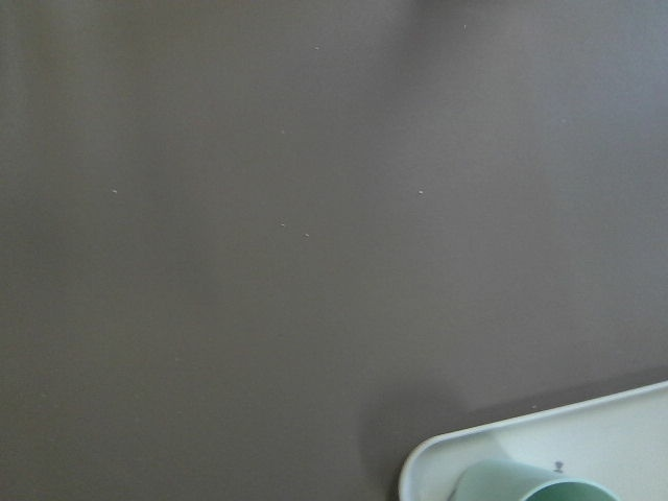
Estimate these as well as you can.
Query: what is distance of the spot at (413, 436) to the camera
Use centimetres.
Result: About 31.7 centimetres.
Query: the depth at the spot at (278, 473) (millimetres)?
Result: About 302 millimetres.
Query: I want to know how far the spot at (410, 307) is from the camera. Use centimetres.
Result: About 33.0 centimetres.
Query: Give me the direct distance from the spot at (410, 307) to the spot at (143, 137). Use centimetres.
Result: About 21.2 centimetres.
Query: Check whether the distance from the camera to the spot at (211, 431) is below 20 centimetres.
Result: No.
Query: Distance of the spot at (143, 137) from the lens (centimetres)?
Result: About 32.2 centimetres.
